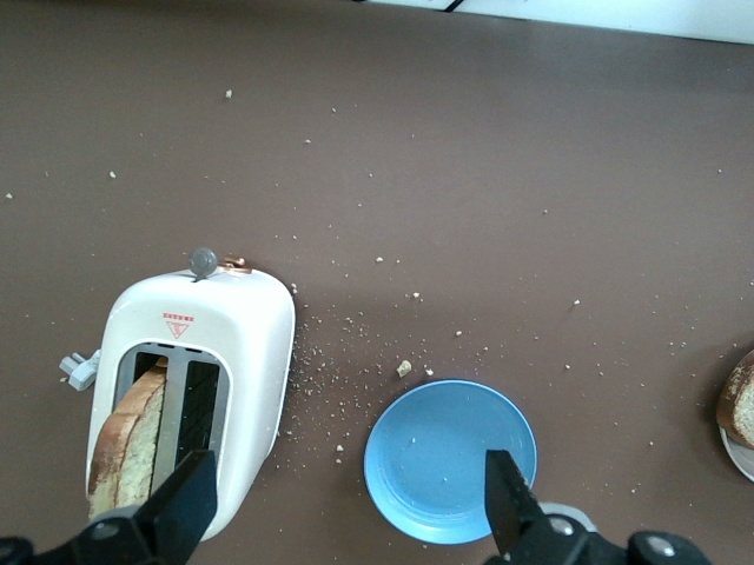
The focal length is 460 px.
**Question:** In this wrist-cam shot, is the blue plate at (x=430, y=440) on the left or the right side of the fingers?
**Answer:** That's right.

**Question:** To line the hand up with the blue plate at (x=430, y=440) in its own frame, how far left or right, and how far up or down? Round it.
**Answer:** It's 3 in right and 6 in down.

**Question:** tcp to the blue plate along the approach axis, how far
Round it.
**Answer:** About 14 in, forward only.

